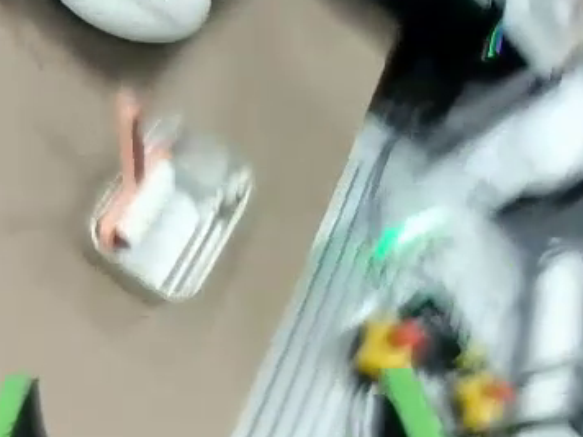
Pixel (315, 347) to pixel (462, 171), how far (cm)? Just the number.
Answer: 36.2
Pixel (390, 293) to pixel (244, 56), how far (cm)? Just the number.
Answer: 46.3
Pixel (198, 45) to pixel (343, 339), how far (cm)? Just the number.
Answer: 48.8
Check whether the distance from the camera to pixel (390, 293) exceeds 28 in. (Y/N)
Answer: Y
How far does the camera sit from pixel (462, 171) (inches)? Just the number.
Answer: 36.6
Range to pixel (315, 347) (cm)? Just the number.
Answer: 87.5
